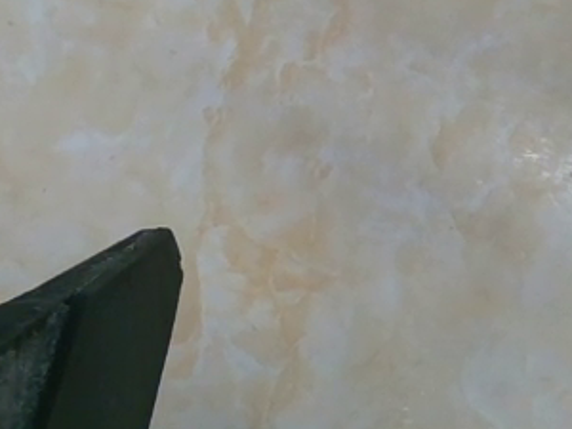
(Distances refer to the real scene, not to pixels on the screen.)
How much distance lies between pixel (x=243, y=193) and pixel (x=113, y=355), point to point?
Answer: 207 mm
How long would a straight line from pixel (x=269, y=37) to pixel (x=245, y=273) be?
Answer: 101 mm
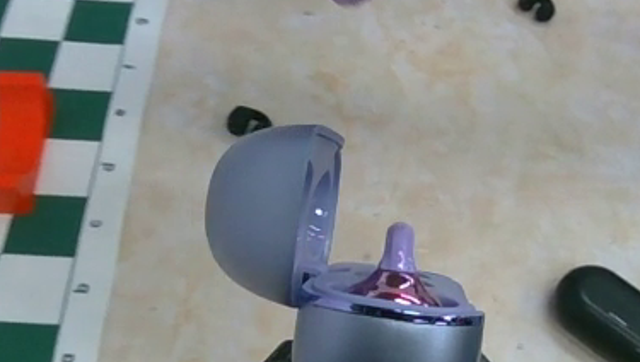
How much distance lies between pixel (x=430, y=216) and pixel (x=248, y=28), point to point?
Answer: 174 mm
How long would a straight line from pixel (x=495, y=145) to pixel (x=110, y=328) be?
Answer: 237 mm
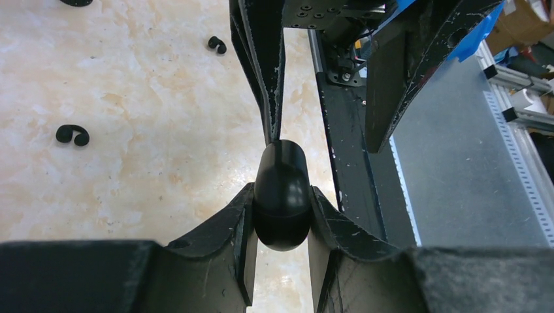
How much distance lies between pixel (x=234, y=97) and pixel (x=228, y=127), point to point?
Answer: 48 mm
How long would a straight line from pixel (x=501, y=116) to pixel (x=60, y=132) be?
Answer: 835 mm
